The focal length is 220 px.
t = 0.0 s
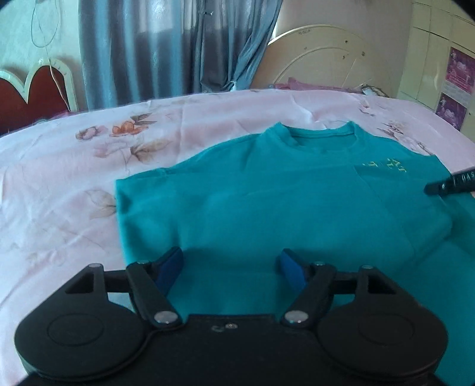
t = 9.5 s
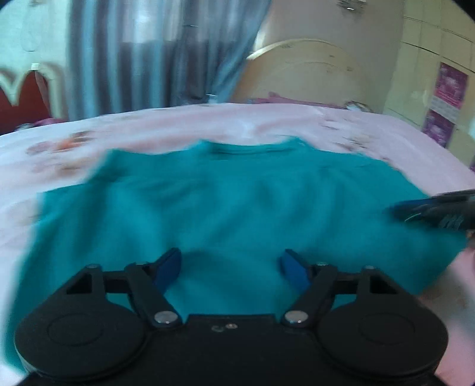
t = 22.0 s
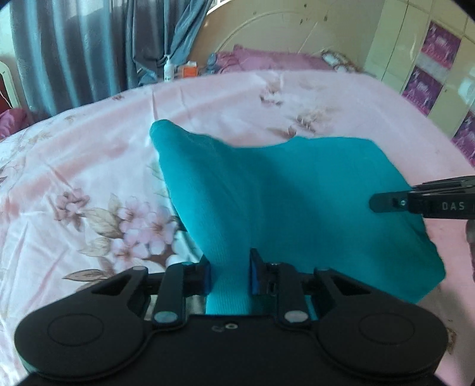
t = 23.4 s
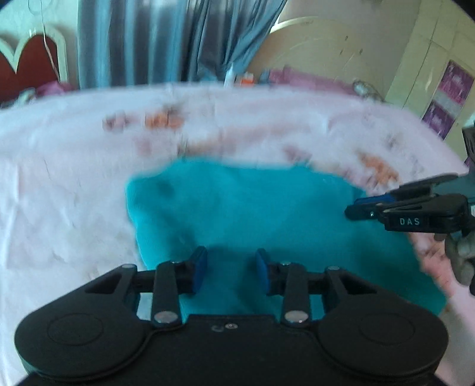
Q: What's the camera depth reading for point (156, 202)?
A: ~18 cm
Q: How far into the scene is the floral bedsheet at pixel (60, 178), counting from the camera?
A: ~18 cm
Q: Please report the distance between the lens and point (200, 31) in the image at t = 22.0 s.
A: ~113 cm
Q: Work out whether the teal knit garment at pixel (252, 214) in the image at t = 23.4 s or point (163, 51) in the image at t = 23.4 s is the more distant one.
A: Point (163, 51) in the image at t = 23.4 s
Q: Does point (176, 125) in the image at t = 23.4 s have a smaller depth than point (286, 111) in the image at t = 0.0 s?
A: Yes
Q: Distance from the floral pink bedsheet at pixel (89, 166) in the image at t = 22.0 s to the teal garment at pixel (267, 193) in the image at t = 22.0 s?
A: ~24 cm
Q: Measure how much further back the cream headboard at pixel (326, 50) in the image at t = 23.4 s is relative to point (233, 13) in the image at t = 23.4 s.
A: ~41 cm
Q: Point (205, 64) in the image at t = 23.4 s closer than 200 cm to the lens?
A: Yes
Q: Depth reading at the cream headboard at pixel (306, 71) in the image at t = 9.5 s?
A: ~156 cm
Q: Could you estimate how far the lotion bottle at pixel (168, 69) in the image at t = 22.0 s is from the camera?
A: ~115 cm
